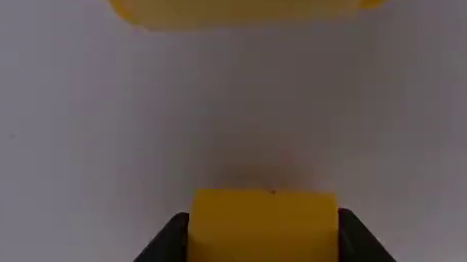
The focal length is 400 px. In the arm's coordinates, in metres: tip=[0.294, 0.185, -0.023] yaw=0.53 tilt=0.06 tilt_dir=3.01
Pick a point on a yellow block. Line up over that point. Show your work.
Yellow block: pixel (263, 260)
Going straight down, the gripper lands at: (266, 233)
Error right in the picture ≈ 0.000 m
Error up in the picture ≈ 0.007 m, ignoring height (the point only appears below the landing spot because of the viewpoint)
Picture right, in the arm's axes = (cos(yaw), sin(yaw)) = (cos(0.53), sin(0.53)) = (0.863, 0.506)
Picture up, in the arm's axes = (-sin(yaw), cos(yaw)) = (-0.506, 0.863)
Move = error right × picture right + error up × picture up = 0.000 × (0.863, 0.506) + 0.007 × (-0.506, 0.863) = (-0.004, 0.006) m
Target = tip + move = (0.294, 0.185) + (-0.004, 0.006) = (0.290, 0.191) m
Length of the move = √((-0.004)² + 0.006²) = 0.007 m
Lined up before moving (within 0.02 m)? 0.007 < 0.02, so yes
